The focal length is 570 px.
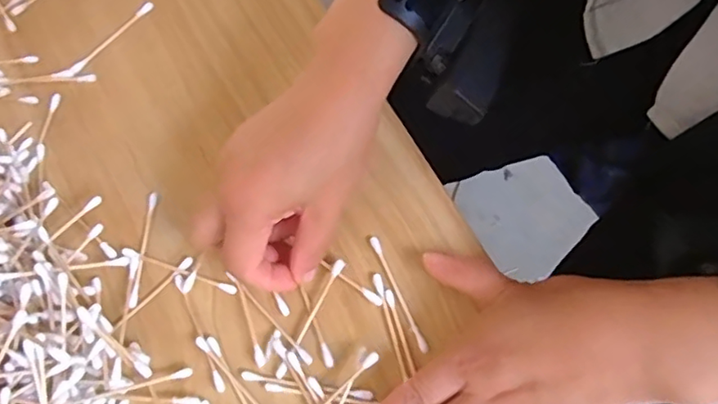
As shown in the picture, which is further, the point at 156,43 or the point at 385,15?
the point at 156,43

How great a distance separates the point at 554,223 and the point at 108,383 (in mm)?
705

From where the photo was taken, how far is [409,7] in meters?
0.265

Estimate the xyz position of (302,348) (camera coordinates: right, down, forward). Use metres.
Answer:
(-0.031, 0.080, 0.310)

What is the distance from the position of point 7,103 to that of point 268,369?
9.98 inches

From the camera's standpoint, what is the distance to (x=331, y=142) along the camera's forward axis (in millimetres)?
271

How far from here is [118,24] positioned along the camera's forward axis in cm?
39.7

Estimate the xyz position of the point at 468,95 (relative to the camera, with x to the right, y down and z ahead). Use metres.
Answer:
(0.057, -0.056, 0.297)

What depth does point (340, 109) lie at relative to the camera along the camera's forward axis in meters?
0.270

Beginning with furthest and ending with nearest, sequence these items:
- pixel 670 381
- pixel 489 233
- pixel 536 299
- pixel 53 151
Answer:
pixel 489 233 > pixel 53 151 > pixel 536 299 > pixel 670 381

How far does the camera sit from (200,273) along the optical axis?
0.329 metres

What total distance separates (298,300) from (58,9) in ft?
0.910

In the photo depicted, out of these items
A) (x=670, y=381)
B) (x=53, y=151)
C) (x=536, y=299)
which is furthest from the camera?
(x=53, y=151)

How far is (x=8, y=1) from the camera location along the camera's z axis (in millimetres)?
409

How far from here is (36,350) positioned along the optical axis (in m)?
0.281

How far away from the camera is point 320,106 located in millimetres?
272

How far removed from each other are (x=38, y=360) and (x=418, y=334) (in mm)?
194

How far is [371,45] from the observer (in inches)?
10.58

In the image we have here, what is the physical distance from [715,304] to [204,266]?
25.7 centimetres

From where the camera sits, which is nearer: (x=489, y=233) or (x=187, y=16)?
(x=187, y=16)

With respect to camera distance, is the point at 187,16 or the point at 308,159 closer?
the point at 308,159

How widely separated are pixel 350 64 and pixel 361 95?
0.016 metres

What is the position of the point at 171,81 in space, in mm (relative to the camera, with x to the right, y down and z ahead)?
(-127, -81, 383)
